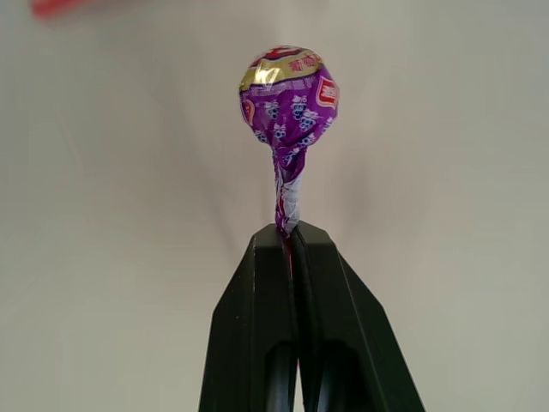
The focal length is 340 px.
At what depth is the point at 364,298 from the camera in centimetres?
6.7

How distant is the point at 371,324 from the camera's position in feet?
0.206

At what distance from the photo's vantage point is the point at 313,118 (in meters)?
0.080

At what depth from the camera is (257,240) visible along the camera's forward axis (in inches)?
3.21

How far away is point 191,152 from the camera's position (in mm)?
118

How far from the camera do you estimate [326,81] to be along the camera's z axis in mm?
80

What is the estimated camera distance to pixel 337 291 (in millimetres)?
67

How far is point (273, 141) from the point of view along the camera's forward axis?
80mm

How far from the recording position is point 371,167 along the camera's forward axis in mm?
120
